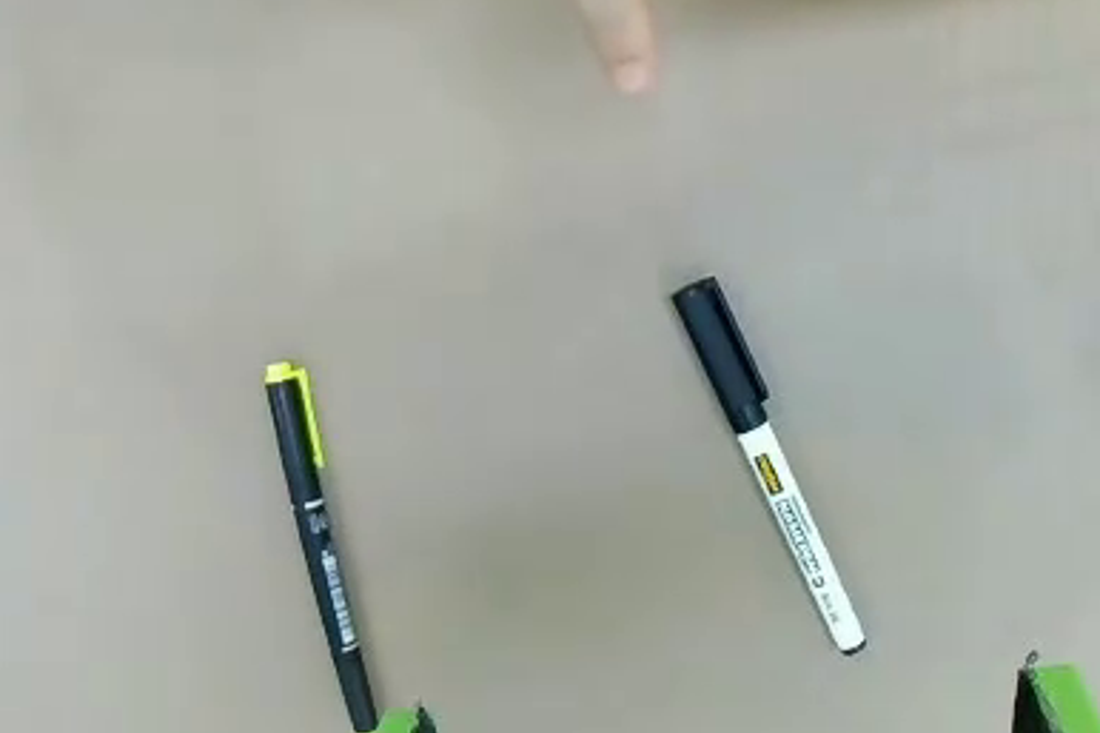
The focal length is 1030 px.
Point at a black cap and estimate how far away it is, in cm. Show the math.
Position in the image: (705, 309)
Endpoints: (691, 283), (757, 425)
Span in pixels = √((757 - 691)² + (425 - 283)²) = 157 px
Physical span ≈ 5.1 cm
Distance = focal length · physical span / span in pixels = 1030 · 5.1 / 157 = 33.5 cm
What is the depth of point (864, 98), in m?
0.332
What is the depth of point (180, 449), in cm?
33.4
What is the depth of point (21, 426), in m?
0.329
